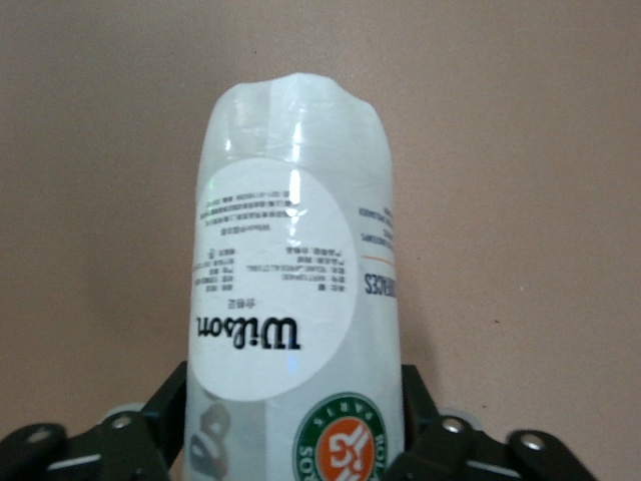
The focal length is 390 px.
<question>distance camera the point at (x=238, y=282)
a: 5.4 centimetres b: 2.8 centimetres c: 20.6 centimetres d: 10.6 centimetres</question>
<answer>d: 10.6 centimetres</answer>
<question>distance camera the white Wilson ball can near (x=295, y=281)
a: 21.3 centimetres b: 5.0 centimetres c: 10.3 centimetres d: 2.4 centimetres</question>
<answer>c: 10.3 centimetres</answer>
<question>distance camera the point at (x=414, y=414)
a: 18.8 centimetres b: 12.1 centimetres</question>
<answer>b: 12.1 centimetres</answer>
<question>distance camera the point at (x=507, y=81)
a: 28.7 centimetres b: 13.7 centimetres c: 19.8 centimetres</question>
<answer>c: 19.8 centimetres</answer>
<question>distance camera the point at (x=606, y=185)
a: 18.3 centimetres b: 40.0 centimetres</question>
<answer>a: 18.3 centimetres</answer>
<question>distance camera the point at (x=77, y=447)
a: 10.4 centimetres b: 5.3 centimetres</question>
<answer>a: 10.4 centimetres</answer>
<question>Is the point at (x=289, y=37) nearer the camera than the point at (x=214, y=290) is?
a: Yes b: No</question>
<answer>b: No</answer>
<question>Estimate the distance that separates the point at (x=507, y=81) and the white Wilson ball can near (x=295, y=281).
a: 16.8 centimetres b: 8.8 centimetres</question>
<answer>a: 16.8 centimetres</answer>
